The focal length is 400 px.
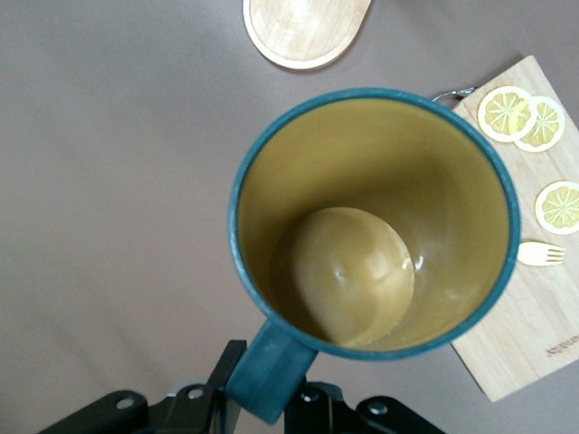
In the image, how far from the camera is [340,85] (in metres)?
0.47

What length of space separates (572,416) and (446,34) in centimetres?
48.3

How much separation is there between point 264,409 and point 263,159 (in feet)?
0.24

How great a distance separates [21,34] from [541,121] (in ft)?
2.05

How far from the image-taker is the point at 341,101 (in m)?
0.12

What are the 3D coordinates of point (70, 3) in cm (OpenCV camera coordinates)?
(-26.7, -26.0, 48.8)

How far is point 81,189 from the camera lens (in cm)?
51.3

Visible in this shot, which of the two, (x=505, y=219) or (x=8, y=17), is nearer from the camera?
(x=505, y=219)

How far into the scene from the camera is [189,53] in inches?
18.92

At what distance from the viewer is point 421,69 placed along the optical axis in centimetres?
45.6

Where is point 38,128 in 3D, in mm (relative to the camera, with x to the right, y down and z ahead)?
(-323, -113, 510)

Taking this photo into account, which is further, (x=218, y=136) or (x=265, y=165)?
(x=218, y=136)

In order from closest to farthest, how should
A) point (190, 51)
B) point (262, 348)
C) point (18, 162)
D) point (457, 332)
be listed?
point (457, 332)
point (262, 348)
point (190, 51)
point (18, 162)

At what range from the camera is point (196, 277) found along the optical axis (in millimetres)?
511

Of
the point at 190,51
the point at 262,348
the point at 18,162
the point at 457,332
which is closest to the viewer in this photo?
the point at 457,332

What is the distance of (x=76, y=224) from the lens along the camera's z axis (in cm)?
51.9

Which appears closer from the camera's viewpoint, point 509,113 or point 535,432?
point 509,113

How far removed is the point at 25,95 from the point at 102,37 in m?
0.13

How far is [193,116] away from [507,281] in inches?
17.55

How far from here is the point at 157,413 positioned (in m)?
0.11

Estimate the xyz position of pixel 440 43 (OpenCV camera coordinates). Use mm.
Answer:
(170, -195, 451)

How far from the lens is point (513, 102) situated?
43.1cm

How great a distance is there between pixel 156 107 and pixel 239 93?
0.10 m
